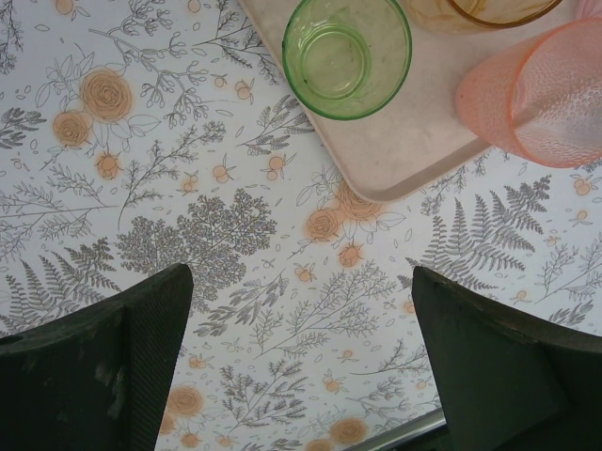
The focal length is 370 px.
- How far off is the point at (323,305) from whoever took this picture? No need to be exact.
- About 35 cm from the camera.
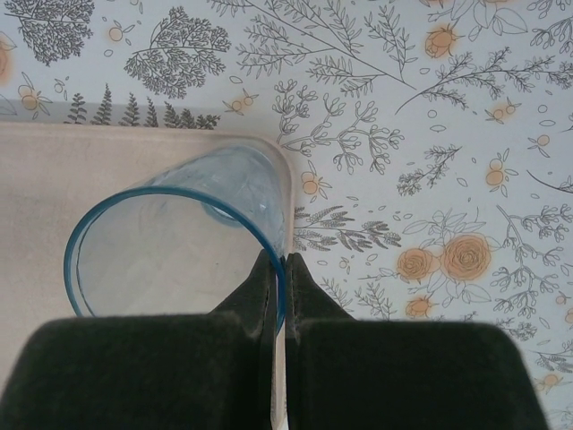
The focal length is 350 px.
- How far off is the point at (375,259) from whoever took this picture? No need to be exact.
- About 28 cm from the camera.
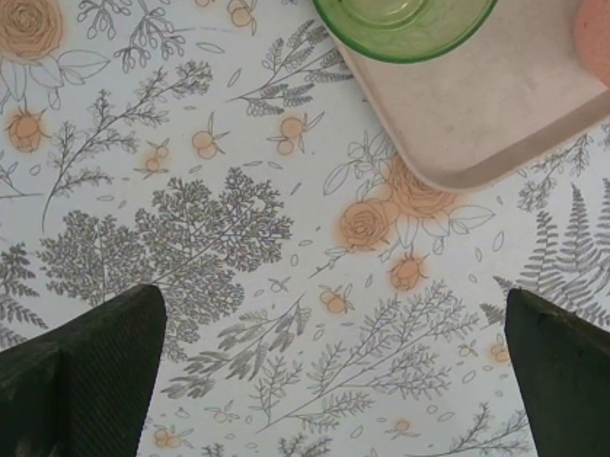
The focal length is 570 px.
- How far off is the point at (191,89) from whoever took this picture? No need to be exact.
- About 30 cm from the camera.
